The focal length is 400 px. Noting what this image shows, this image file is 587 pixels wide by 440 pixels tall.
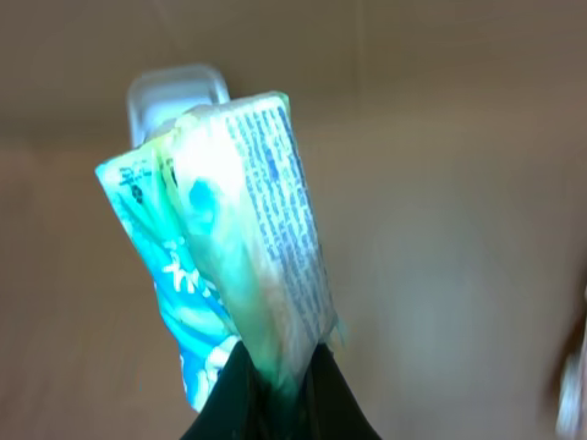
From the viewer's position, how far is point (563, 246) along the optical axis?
0.315 metres

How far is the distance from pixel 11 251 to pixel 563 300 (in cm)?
52.3

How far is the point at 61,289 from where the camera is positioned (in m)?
0.395

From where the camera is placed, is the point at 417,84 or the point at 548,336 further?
the point at 417,84

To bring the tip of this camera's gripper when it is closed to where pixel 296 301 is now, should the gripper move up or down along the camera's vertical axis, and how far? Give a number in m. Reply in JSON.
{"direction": "up", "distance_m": 0.017}

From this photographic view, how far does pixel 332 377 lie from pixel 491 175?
31.9 cm

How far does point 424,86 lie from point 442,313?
8.32 inches

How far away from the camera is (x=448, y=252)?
33.1 centimetres

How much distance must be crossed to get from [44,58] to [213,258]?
1.255 ft

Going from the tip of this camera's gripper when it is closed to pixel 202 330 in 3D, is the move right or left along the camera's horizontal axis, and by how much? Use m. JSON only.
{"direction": "left", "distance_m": 0.023}

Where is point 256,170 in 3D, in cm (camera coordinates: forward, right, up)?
(8.4, -0.8, 1.0)

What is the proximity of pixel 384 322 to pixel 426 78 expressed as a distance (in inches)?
9.12

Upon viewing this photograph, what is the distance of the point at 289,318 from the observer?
82 millimetres

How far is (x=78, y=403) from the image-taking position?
1.178 ft

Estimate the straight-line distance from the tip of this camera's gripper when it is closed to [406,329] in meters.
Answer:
0.250

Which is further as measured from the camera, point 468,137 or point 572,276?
point 468,137

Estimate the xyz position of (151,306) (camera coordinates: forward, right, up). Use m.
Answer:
(0.371, -0.133, -0.081)

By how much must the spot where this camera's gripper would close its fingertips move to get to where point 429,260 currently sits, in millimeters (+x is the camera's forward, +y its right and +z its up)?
(237, 114, 0)

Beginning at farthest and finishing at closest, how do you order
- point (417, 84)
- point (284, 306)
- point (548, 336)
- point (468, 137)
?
point (417, 84), point (468, 137), point (548, 336), point (284, 306)

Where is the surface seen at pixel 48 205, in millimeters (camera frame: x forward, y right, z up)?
(427, -265, 15)

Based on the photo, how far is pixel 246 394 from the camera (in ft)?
0.220

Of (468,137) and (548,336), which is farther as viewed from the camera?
(468,137)

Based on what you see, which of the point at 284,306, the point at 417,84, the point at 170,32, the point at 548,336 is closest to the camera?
the point at 284,306

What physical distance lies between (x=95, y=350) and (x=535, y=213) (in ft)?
1.338

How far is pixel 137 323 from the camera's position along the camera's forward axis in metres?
0.369

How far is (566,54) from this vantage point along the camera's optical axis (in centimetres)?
35.7

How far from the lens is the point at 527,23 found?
326 mm
